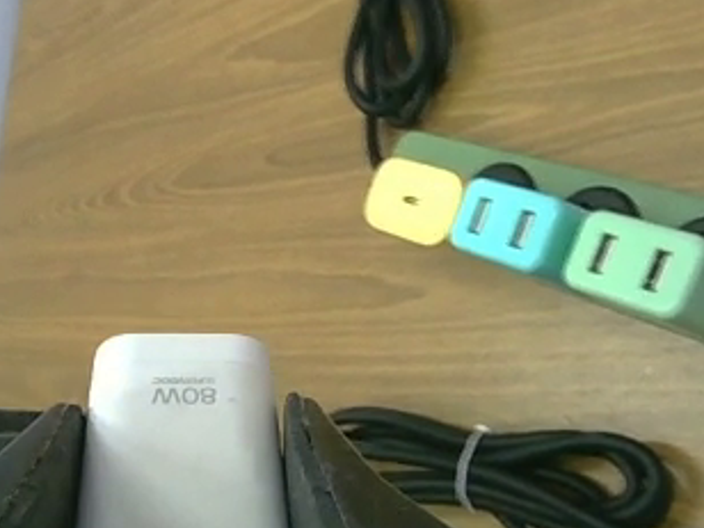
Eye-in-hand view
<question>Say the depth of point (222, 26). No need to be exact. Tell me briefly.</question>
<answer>Somewhere near 59 cm.</answer>
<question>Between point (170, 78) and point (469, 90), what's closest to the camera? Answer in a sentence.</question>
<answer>Point (469, 90) is closest.</answer>
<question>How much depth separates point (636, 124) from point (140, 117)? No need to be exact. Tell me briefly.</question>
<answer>Looks like 28 cm.</answer>
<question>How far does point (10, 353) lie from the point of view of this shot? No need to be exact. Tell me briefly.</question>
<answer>Roughly 74 cm from the viewpoint.</answer>
